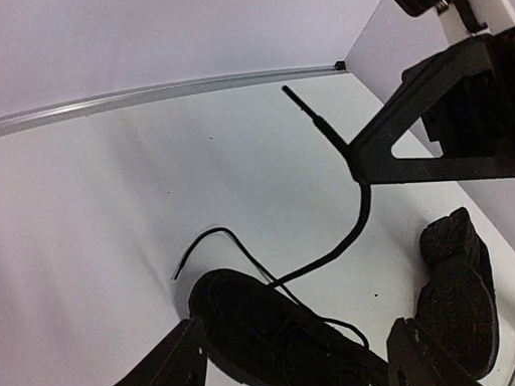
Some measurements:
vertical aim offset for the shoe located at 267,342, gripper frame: 17.1cm down
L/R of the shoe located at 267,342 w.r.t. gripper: Left
